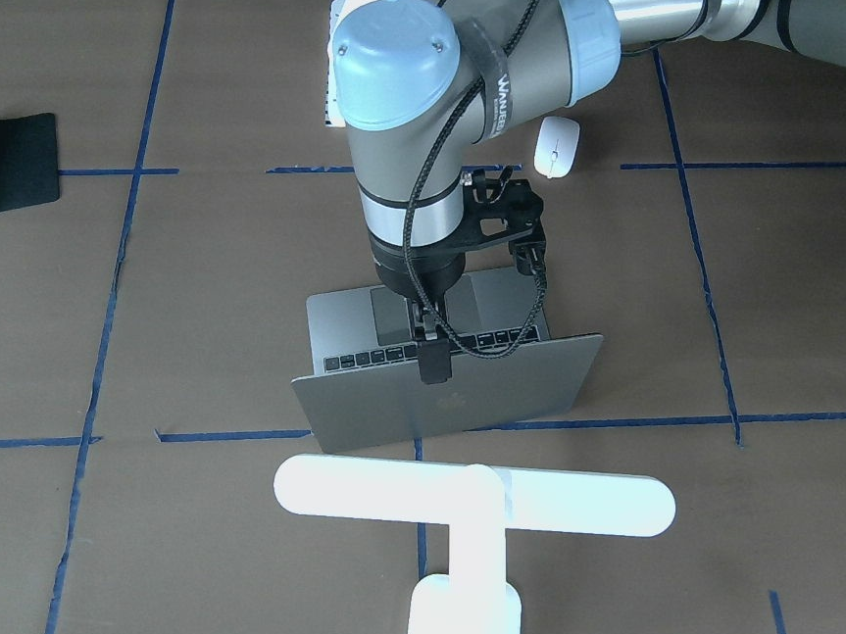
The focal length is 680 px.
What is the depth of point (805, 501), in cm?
81.7
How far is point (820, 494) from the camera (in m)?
0.820
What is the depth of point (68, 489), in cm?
78.7
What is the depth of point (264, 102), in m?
1.038
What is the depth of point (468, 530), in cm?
44.5
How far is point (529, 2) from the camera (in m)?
0.435
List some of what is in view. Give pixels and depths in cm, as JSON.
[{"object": "black mouse pad", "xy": [5, 163], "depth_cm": 97.0}, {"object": "white computer mouse", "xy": [558, 136], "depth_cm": 100.7}, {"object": "white desk lamp", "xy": [463, 623], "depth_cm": 42.3}]
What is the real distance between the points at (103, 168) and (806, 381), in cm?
101.5
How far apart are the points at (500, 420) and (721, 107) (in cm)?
64.0
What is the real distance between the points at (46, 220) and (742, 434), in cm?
97.4
